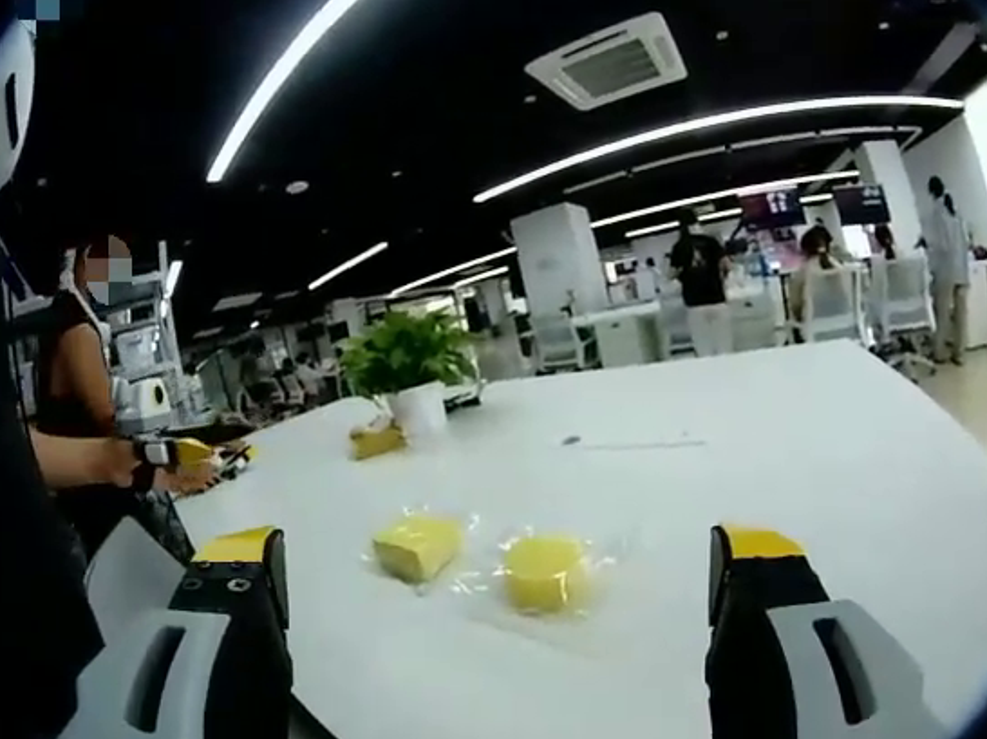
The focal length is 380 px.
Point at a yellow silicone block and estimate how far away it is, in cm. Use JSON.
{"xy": [548, 580], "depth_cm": 28.2}
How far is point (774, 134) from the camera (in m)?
3.45
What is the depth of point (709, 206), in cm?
525.9
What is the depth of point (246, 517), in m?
0.60
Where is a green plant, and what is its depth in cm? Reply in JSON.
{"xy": [404, 353], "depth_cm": 90.4}
